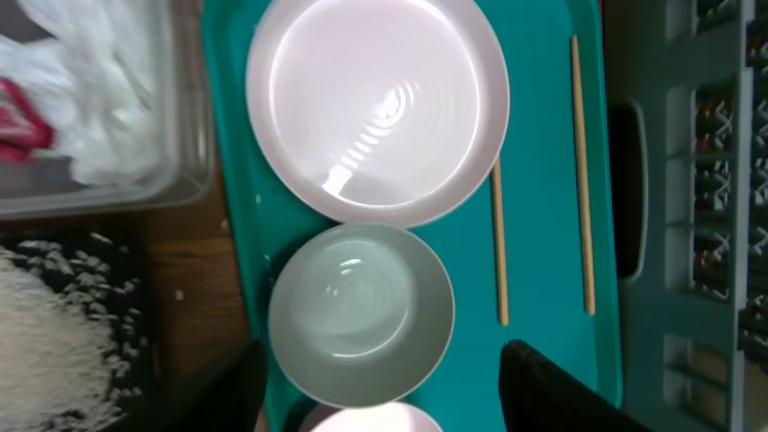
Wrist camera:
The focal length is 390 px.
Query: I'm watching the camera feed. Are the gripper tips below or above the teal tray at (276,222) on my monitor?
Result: Below
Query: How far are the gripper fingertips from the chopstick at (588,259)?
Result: 30.6 centimetres
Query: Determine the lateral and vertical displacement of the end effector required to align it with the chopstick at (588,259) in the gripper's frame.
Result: Right: 18.0 centimetres and down: 11.2 centimetres
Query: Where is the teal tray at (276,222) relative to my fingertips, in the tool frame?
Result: Left: 7.7 centimetres, down: 5.3 centimetres and forward: 17.6 centimetres
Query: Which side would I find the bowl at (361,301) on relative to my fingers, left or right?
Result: Left
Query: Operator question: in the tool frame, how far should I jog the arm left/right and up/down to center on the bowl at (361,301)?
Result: Left: 1.7 centimetres and down: 11.3 centimetres
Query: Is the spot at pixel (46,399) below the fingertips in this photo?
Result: Yes
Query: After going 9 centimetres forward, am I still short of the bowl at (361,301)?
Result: Yes
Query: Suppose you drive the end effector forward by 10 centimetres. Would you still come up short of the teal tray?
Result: Yes
